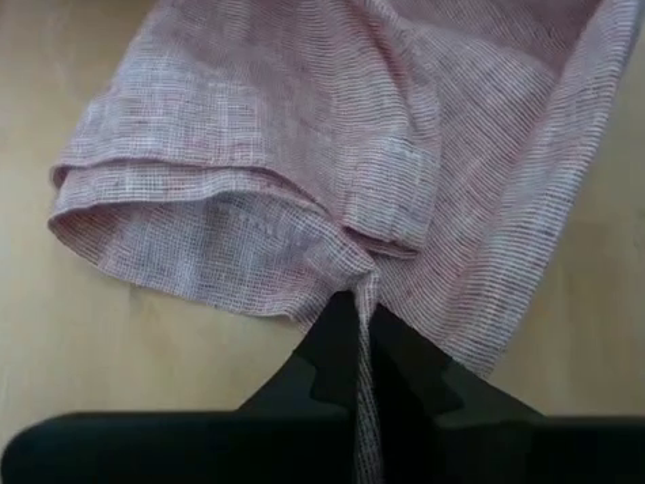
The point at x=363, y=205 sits 107 mm from the camera.
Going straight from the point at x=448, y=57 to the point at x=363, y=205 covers 51 mm.
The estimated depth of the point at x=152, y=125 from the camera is 98 mm.
